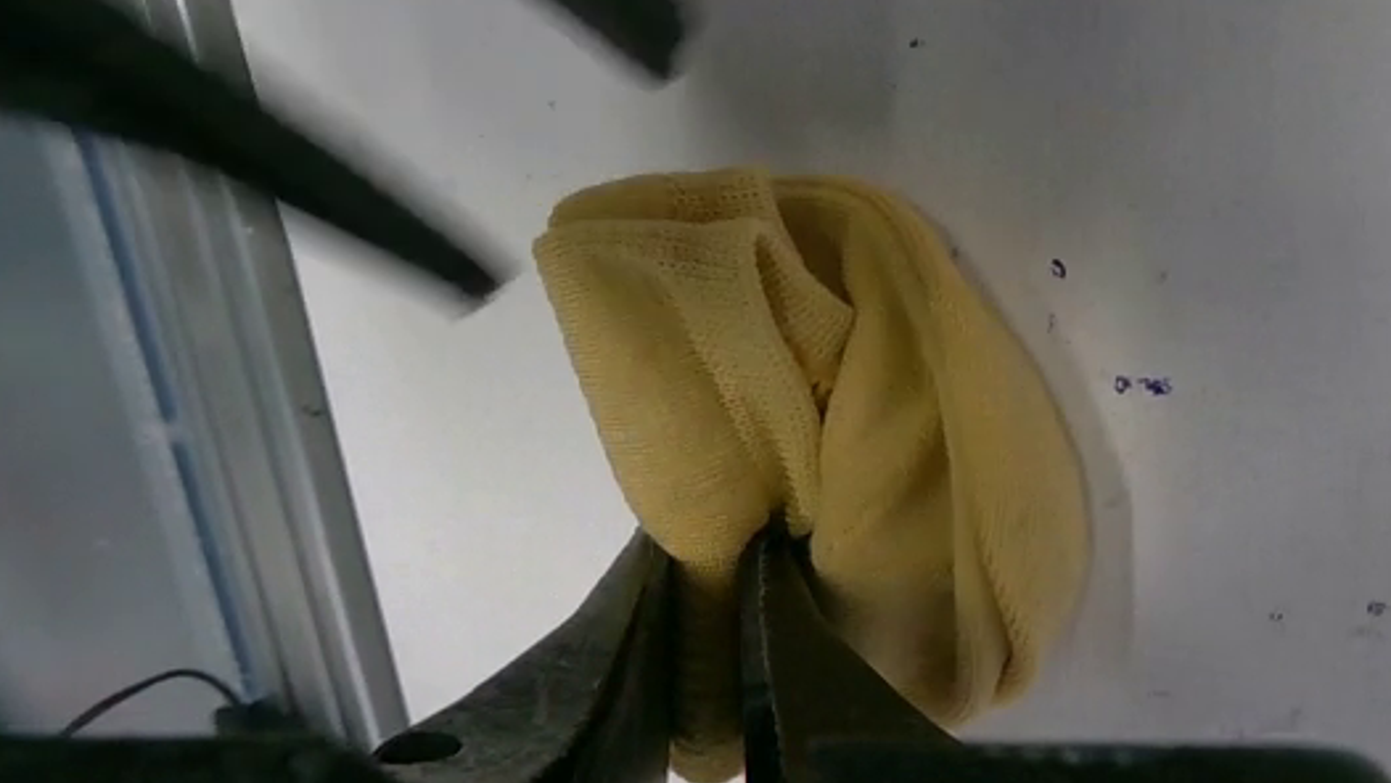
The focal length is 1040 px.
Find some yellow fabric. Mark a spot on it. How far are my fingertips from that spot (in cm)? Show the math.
Where the fingertips would meet: pixel (711, 552), depth ~ 14.9 cm
Yellow fabric: pixel (784, 342), depth ~ 12.1 cm
Ahead = object depth - fingertip depth = 12.1 - 14.9 = -2.8 cm
Right of the fingertips ~ 0.9 cm
Down from the fingertips ~ -2.8 cm
Distance = sqrt(ahead**2 + right**2 + down**2) = sqrt((-2.8)**2 + 0.9**2 + (-2.8)**2) = 4.1 cm
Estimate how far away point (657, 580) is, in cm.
12.2
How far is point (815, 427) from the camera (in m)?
0.123
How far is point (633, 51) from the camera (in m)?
0.088
